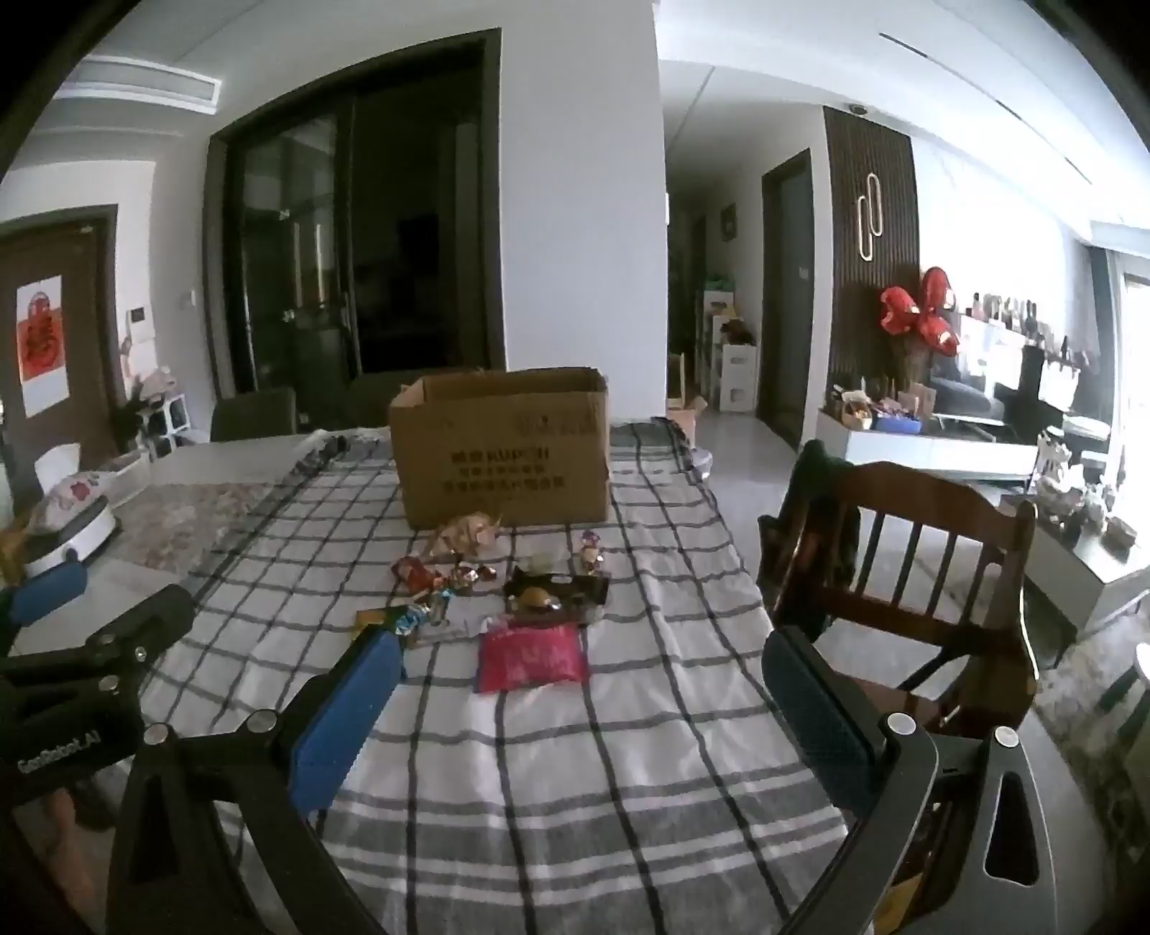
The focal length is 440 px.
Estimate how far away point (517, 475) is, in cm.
46.0
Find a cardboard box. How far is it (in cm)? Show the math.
Pixel: (509, 446)
Opposite edges: (394, 453), (608, 443)
Size in pixels = √((608 - 394)² + (453 - 443)²) = 214 px
True size ≈ 22.5 cm
Distance = focal length × true size / size in pixels = 440 × 22.5 / 214 = 46.3 cm
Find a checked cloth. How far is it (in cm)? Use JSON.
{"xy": [652, 797], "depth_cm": 20.4}
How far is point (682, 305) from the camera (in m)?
4.02
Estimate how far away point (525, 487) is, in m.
0.47
